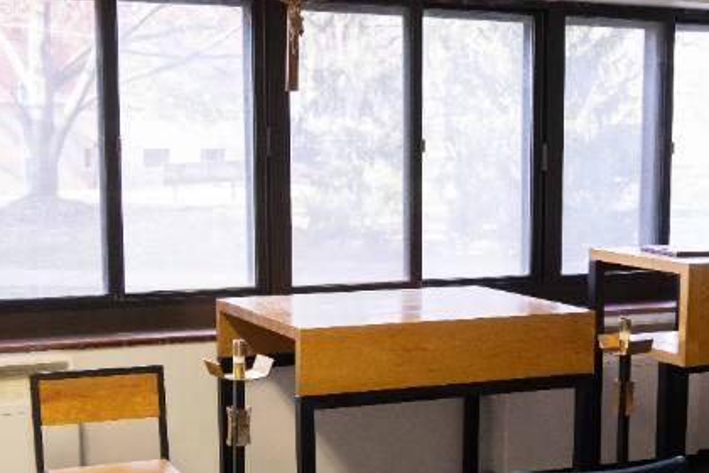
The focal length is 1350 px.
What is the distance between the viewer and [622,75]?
6.75 meters

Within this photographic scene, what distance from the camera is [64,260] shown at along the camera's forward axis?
564cm

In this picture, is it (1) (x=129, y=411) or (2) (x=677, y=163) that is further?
(2) (x=677, y=163)

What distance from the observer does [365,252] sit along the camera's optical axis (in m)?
6.16

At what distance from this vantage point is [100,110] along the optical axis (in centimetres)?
562

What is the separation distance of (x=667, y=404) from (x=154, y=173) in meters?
2.40

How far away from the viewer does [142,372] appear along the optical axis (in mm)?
4978

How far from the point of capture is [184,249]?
19.2 feet

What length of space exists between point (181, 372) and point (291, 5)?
1532mm

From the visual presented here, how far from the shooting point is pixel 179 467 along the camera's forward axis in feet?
18.2

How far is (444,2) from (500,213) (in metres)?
1.03

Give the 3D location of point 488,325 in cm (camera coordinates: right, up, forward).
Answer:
(47, -31, 468)

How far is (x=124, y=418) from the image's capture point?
194 inches

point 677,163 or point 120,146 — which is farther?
point 677,163

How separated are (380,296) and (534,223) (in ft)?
5.01

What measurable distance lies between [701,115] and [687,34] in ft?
1.36

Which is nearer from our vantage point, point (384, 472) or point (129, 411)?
point (129, 411)

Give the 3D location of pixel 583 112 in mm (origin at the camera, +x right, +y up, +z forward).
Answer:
(1124, 606, 6650)

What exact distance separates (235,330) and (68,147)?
3.52 ft

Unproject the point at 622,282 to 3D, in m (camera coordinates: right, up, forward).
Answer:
(1.37, -0.24, 6.85)

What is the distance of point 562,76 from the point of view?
256 inches
